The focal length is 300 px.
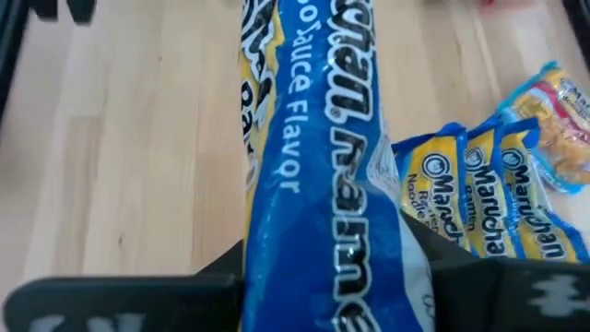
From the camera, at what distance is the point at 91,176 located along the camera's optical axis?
286 mm

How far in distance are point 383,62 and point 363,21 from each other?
0.326m

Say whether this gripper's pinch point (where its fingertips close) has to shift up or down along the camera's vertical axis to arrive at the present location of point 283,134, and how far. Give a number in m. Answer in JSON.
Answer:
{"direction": "up", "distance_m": 0.025}

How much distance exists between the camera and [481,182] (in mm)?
230

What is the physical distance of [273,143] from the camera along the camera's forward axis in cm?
6.3

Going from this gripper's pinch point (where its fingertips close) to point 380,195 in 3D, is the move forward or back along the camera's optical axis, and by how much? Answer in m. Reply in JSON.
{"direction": "back", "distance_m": 0.047}

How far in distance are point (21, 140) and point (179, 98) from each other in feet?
0.505

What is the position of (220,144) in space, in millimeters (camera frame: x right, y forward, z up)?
(-76, 312, 23)

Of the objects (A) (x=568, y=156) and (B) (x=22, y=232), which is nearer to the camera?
(B) (x=22, y=232)

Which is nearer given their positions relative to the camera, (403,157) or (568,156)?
(403,157)

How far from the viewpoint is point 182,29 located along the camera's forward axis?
349mm

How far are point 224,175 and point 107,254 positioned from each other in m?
0.126

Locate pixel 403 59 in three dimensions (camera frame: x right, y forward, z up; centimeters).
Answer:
(13.9, 37.6, 13.6)

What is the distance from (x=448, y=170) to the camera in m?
0.230

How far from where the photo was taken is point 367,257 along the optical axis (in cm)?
5.5

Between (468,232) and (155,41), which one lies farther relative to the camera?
(155,41)

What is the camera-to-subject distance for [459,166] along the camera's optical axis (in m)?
0.229

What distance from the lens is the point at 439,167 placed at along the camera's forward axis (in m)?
0.232

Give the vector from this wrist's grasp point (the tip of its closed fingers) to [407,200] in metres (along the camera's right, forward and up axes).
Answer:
(0.080, 0.129, -0.009)

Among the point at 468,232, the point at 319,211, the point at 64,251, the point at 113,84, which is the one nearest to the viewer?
the point at 319,211

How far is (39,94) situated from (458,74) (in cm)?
48.2

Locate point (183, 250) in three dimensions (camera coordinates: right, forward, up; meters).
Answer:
(-0.102, 0.276, -0.078)

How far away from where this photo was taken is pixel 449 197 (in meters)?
0.224

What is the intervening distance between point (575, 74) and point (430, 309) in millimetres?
522

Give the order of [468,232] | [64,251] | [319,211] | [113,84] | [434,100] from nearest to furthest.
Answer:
[319,211] → [468,232] → [64,251] → [113,84] → [434,100]

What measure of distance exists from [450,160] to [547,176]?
21.0 centimetres

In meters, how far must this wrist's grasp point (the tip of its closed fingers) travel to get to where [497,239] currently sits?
0.180
